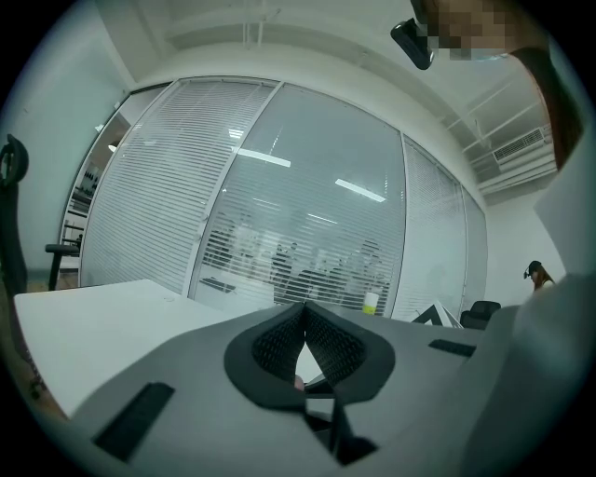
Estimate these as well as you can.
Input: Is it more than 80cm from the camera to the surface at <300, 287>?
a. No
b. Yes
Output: a
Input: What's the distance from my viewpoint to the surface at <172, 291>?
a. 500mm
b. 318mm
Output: a
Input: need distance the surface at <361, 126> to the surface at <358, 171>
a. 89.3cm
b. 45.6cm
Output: b
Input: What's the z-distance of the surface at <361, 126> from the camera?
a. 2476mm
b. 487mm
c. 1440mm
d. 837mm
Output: d
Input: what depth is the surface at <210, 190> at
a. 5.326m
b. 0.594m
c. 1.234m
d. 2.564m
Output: b
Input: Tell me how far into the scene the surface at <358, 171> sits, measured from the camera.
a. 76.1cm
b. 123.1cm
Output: a
